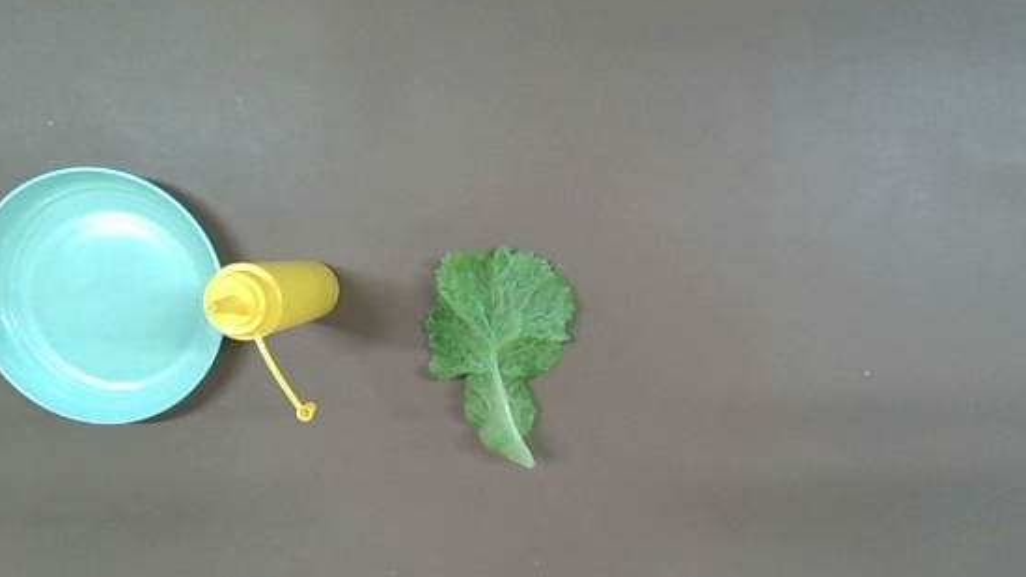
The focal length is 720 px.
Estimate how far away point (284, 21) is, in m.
0.55
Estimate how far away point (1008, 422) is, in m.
0.59
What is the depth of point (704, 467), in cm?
59.8
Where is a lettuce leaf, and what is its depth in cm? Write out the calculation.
Position in the image: (499, 325)
Opposite edges: (469, 421), (519, 251)
Size in pixels = √((519 − 469)² + (421 − 251)²) = 177 px
Real size ≈ 14.1 cm
Distance = focal length × real size ÷ size in pixels = 720 × 14.1 ÷ 177 = 57.4 cm
